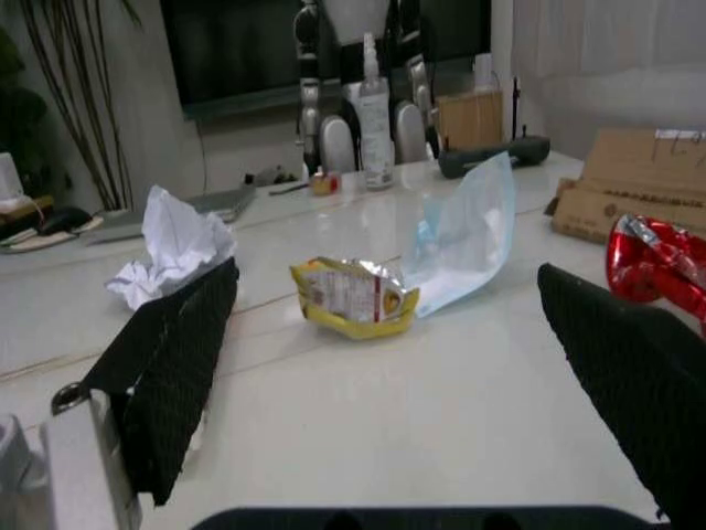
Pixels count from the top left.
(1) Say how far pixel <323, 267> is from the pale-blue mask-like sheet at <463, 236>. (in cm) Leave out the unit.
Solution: 14.7
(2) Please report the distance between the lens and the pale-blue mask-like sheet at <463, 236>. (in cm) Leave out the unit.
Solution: 35.1
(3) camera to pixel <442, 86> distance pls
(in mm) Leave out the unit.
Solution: 2284
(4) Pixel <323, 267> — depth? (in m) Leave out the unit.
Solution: 0.297
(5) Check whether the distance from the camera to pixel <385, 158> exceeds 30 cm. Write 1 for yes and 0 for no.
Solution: 1
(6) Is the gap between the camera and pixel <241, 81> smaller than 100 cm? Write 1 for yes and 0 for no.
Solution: 0
